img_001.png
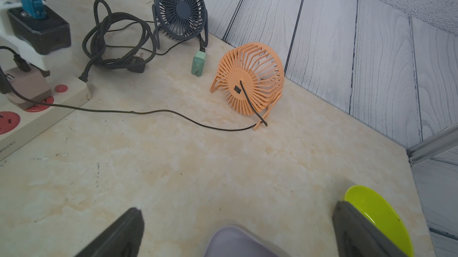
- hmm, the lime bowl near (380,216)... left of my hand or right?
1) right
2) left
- 1)
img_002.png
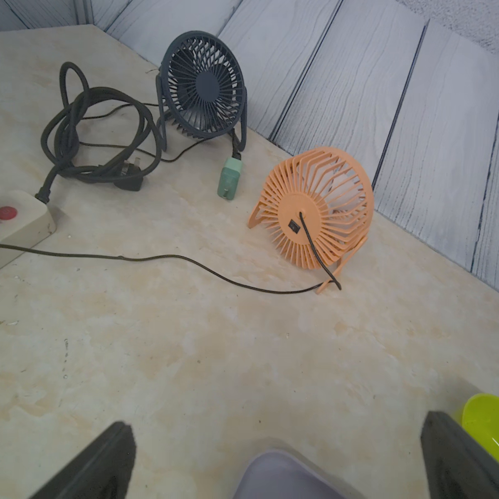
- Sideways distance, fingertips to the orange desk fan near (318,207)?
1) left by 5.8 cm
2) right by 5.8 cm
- 2)
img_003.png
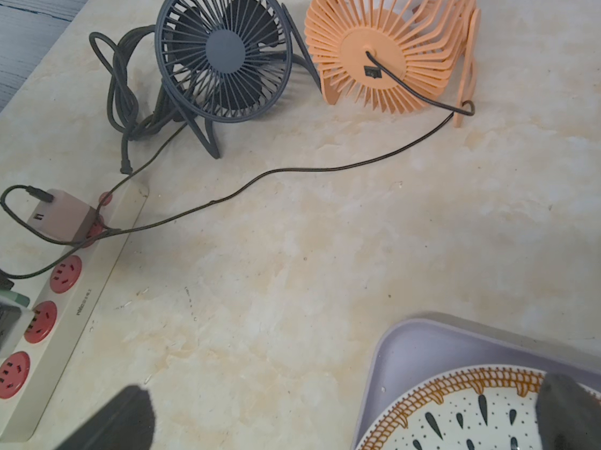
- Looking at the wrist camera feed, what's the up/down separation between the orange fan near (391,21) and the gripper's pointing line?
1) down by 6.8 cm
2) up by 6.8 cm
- 2)
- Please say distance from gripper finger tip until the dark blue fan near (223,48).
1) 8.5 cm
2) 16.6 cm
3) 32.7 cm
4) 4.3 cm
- 3)
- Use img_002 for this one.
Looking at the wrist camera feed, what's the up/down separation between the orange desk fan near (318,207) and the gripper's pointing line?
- up by 0.1 cm
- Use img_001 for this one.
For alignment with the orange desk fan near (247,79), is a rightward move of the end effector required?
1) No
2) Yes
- 2)
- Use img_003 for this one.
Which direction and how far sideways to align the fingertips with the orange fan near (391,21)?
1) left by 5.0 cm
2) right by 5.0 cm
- 2)
